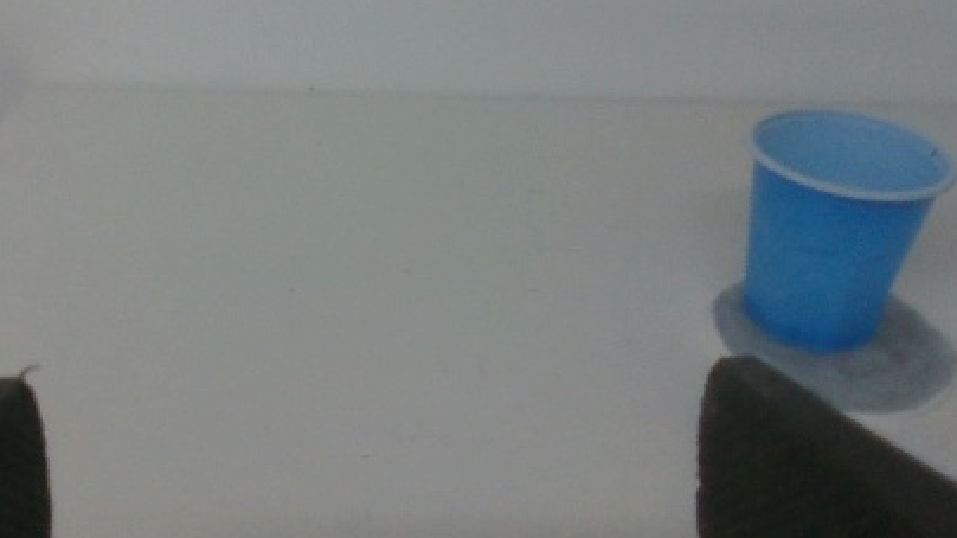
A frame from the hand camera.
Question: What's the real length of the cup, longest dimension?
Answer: 9.2 cm.

